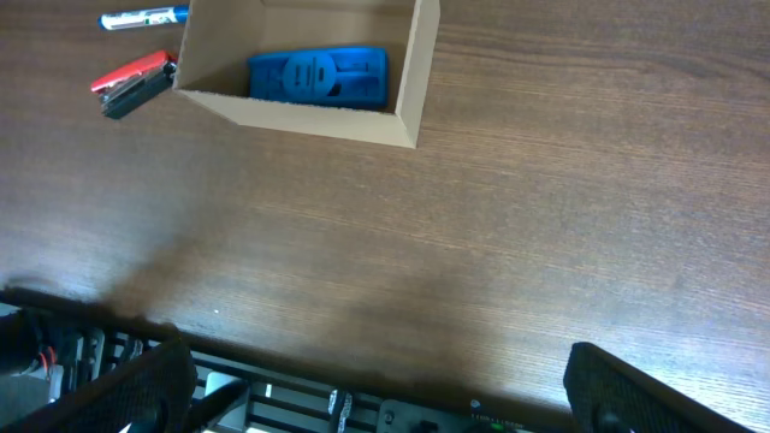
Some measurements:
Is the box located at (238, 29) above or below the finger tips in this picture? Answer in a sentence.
The box located at (238, 29) appears above the finger tips in the picture.
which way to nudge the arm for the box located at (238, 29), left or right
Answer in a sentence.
In the photo, the box located at (238, 29) is found to the left of the gripper.
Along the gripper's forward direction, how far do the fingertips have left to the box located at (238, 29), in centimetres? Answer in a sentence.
In the pointing direction, the distance still to close between the jaws and the box located at (238, 29) is 34.6 centimetres.
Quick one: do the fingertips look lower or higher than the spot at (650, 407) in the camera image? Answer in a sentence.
In the camera image, the fingertips appear higher than the spot at (650, 407).
